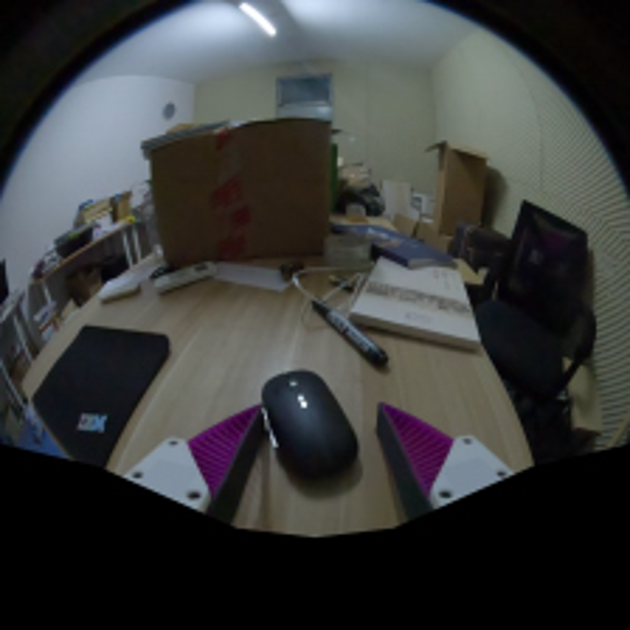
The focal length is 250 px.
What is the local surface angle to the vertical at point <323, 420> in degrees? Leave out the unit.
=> 79
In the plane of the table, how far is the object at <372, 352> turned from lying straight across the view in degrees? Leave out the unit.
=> 61
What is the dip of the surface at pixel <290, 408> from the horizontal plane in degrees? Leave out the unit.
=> 22
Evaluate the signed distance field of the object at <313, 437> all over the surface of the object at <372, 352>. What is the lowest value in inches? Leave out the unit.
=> 3.2
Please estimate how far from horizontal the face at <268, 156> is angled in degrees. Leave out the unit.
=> 89
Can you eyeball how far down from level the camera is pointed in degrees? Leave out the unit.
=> 33
